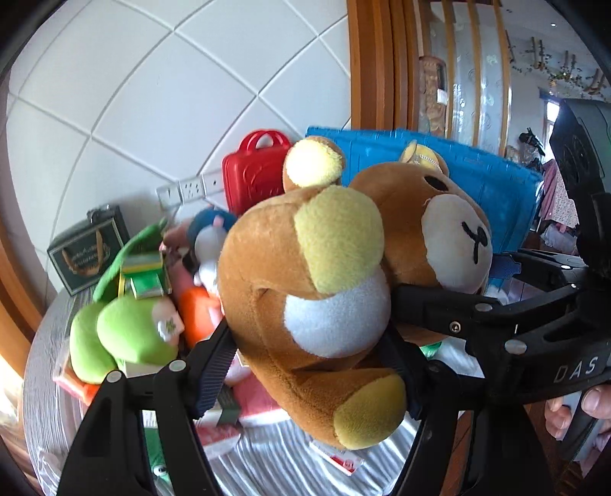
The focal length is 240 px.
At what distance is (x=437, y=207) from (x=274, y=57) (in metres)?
0.916

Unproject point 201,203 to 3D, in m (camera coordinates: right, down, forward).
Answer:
(-0.375, -0.202, 0.782)

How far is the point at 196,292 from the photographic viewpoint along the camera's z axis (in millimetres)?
308

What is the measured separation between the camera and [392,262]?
10.0 centimetres

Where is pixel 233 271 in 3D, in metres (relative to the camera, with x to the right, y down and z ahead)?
(-0.029, 0.005, 0.092)

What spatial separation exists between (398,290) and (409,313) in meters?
0.012

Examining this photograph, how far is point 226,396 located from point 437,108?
1.675 m

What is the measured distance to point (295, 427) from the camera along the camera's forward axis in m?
0.268

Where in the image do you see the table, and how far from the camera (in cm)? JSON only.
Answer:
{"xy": [275, 454], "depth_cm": 23.4}

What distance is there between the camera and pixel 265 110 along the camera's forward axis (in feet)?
2.413

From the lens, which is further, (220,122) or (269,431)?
(220,122)

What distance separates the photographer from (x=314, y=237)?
0.069 m

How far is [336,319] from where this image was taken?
0.275 ft

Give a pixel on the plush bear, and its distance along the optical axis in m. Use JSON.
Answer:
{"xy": [305, 305], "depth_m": 0.082}

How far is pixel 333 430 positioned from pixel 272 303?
2.09 inches

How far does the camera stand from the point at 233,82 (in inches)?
24.30

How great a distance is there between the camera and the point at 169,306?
0.275m

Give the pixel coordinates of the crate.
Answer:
(496, 179)

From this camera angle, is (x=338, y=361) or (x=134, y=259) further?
(x=134, y=259)

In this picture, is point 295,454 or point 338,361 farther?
point 295,454
